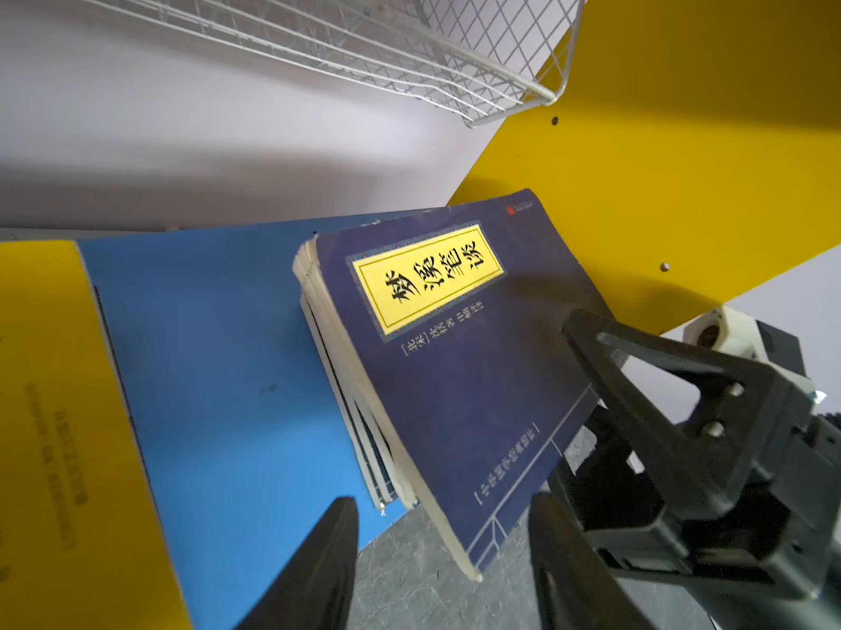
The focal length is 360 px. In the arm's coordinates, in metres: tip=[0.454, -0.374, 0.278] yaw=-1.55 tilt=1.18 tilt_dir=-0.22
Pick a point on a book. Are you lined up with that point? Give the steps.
Book: pixel (442, 294)
Spot straight below the gripper: (315, 553)
Offset right in the image ≈ 0.020 m
Offset up in the image ≈ 0.097 m
Image right, in the arm's axes = (cos(yaw), sin(yaw)) = (cos(-1.55), sin(-1.55)) = (0.021, -1.000)
Image up, in the arm's axes = (-sin(yaw), cos(yaw)) = (1.000, 0.021)
Move = offset right × image right + offset up × image up = 0.020 × (0.021, -1.000) + 0.097 × (1.000, 0.021) = (0.097, -0.018) m
Target = tip + move = (0.454, -0.374) + (0.097, -0.018) = (0.551, -0.392) m
Distance to move = √(0.097² + (-0.018)²) = 0.099 m
Lined up (within 0.02 m)? 0.099 ≥ 0.02, so no
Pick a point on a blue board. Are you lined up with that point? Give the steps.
Blue board: pixel (249, 455)
Spot straight below the gripper: (315, 553)
Offset right in the image ≈ -0.040 m
Offset up in the image ≈ 0.038 m
Image right, in the arm's axes = (cos(yaw), sin(yaw)) = (cos(-1.55), sin(-1.55)) = (0.021, -1.000)
Image up, in the arm's axes = (-sin(yaw), cos(yaw)) = (1.000, 0.021)
Move = offset right × image right + offset up × image up = -0.040 × (0.021, -1.000) + 0.038 × (1.000, 0.021) = (0.037, 0.041) m
Target = tip + move = (0.454, -0.374) + (0.037, 0.041) = (0.491, -0.333) m
Distance to move = √(0.037² + 0.041²) = 0.055 m
Lined up (within 0.02 m)? 0.055 ≥ 0.02, so no
